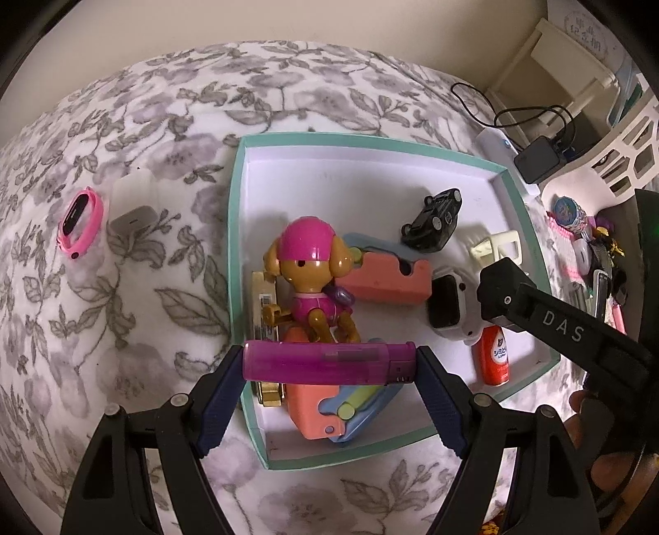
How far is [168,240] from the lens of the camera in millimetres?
164

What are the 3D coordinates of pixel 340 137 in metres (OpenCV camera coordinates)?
(0.009, -0.120, 0.185)

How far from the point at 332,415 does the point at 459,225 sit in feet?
0.654

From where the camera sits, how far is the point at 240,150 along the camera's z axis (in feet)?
0.530

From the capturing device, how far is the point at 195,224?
171 mm

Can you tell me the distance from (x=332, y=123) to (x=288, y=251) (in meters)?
0.176

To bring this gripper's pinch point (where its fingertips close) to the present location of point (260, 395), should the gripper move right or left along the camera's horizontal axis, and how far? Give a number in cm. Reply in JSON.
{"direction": "left", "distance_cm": 3.9}

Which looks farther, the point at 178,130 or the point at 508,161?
the point at 508,161

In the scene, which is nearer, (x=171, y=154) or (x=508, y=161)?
(x=171, y=154)

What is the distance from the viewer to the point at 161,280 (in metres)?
0.156

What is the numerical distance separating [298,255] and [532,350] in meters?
0.263

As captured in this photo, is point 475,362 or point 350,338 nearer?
point 350,338

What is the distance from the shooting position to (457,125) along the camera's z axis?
0.271 m

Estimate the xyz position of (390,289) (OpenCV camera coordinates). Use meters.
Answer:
(0.040, 0.004, 0.161)

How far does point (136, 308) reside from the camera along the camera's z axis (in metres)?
0.147

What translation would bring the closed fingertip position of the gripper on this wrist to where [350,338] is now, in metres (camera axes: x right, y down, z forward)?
(0.014, 0.000, 0.027)

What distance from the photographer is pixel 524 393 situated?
0.623ft

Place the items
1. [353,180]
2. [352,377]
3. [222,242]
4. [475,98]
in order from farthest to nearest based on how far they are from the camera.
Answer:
[475,98] > [353,180] > [222,242] > [352,377]

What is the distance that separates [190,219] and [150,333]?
9.2 centimetres

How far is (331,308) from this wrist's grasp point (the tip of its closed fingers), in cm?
2.4

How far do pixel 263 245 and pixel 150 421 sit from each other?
0.449 feet

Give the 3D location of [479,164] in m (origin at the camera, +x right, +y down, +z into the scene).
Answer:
(0.169, -0.133, 0.224)

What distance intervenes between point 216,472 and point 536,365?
1.035ft

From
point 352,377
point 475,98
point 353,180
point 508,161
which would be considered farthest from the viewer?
point 475,98

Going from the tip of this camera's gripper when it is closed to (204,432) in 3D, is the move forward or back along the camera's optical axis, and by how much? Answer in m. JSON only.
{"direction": "back", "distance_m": 0.068}

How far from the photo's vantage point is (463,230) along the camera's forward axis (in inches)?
8.50

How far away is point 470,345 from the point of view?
17.2 cm
